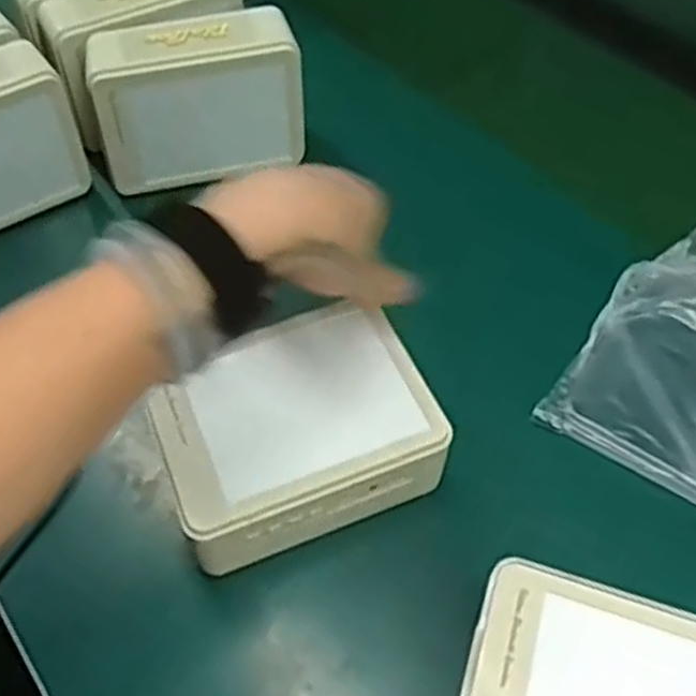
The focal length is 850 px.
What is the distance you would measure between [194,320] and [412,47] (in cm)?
56.4

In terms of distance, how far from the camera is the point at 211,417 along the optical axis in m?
0.451

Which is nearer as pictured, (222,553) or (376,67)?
(222,553)

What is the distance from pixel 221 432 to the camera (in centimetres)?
45.3

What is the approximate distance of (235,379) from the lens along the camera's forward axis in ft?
1.485

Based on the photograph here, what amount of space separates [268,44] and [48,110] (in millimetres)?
147

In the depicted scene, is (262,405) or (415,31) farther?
(415,31)

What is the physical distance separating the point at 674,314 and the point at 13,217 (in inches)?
16.89

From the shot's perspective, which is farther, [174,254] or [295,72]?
[295,72]

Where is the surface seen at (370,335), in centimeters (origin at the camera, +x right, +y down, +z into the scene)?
(1.2, -0.7, 46.0)

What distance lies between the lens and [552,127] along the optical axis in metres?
0.853

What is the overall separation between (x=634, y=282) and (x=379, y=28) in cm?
38.5

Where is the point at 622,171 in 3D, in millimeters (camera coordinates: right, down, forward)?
(276, -179, 870)

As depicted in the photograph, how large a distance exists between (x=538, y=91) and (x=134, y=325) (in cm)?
64.1

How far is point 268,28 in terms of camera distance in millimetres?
542

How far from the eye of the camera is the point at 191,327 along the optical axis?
31.6 centimetres

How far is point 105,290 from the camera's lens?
308 millimetres

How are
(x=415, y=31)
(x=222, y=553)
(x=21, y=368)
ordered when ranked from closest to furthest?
(x=21, y=368) < (x=222, y=553) < (x=415, y=31)

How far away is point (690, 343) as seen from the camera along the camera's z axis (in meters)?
0.522

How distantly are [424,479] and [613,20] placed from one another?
23.61 inches

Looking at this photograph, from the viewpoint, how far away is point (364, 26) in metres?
0.773

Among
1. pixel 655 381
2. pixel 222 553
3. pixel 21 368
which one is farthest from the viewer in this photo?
pixel 655 381

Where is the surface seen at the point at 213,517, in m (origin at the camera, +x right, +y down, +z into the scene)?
(-0.064, 0.080, 0.405)
